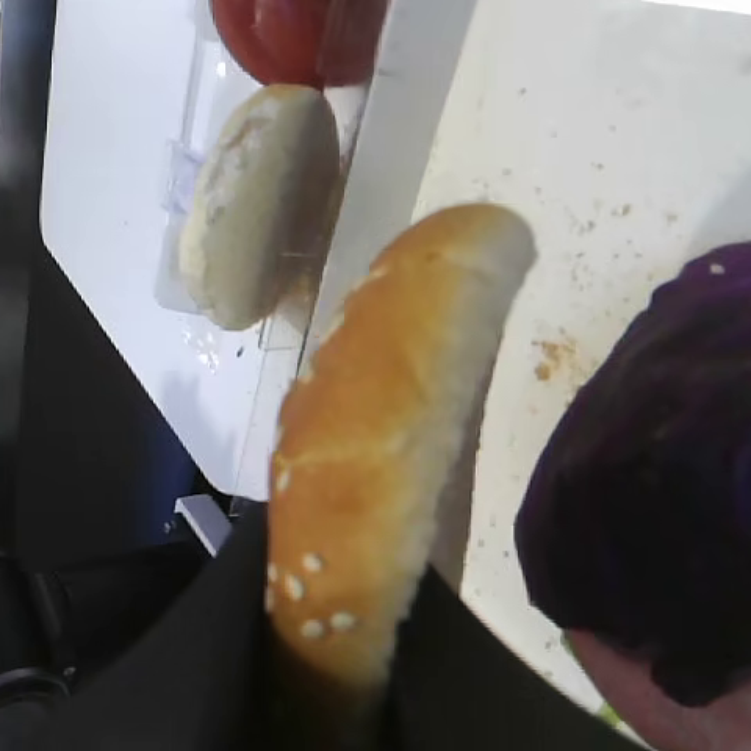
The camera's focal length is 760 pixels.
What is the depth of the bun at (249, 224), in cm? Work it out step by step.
Real span ≈ 8.2 cm
Edges: (205, 313), (316, 91)
Span in pixels = sqrt((316 - 205)^2 + (313 - 91)^2) = 248 px
Distance from the camera = focal length * real span / span in pixels = 760 * 8.2 / 248 = 25.1 cm
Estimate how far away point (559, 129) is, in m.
0.208
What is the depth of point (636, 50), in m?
0.188
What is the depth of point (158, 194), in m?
0.452
